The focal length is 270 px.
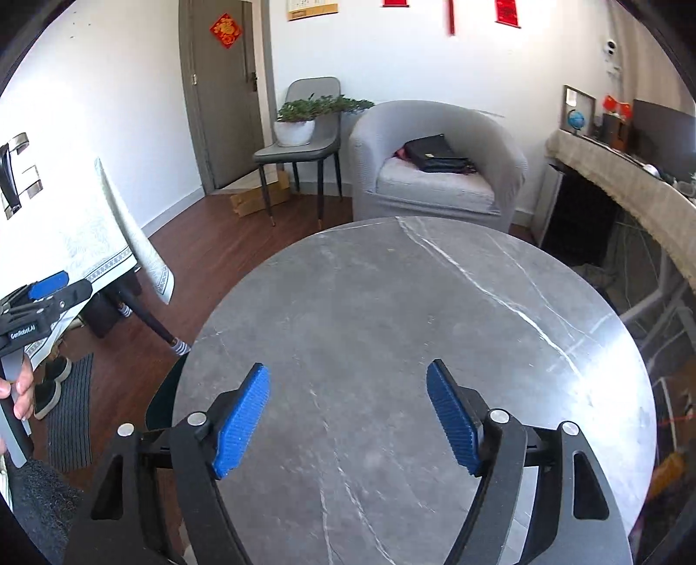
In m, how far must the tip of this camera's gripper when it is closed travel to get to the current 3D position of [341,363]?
0.074

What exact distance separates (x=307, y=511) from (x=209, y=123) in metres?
2.563

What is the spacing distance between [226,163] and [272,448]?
2.593 meters

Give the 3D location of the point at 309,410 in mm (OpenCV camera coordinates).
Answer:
(-26, 81, 172)

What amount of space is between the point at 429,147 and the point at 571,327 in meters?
1.192

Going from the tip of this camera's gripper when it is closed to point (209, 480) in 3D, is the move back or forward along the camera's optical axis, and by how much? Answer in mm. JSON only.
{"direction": "back", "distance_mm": 86}

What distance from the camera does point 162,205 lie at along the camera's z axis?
5.401ft

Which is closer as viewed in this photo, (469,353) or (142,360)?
(469,353)

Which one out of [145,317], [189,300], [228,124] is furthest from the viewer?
[228,124]

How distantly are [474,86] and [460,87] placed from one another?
0.082 m

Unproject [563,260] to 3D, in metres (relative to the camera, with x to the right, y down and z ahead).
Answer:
(1.240, -0.189, 1.149)

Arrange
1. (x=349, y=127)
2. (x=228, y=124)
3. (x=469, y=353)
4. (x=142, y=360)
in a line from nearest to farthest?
(x=469, y=353), (x=142, y=360), (x=349, y=127), (x=228, y=124)

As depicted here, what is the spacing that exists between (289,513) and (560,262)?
1.374 feet

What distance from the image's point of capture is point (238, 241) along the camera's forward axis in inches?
53.61

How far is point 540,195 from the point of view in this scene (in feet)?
4.124

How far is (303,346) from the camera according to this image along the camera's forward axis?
213 millimetres

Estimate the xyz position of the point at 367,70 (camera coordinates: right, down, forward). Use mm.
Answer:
(113, -1260, 1114)

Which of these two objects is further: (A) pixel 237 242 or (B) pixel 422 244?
(A) pixel 237 242

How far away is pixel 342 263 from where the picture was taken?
0.295m

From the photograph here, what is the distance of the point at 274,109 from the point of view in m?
1.406

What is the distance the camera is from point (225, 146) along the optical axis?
2.010 metres

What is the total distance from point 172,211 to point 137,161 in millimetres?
546

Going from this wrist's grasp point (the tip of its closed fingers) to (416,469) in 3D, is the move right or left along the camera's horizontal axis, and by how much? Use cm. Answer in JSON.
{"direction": "right", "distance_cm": 4.2}

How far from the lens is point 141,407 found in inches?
25.21

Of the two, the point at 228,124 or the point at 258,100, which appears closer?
the point at 228,124

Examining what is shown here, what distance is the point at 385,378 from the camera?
18.9 cm

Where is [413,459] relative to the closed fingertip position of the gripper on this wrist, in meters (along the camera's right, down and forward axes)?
(0.040, 0.069, 0.013)
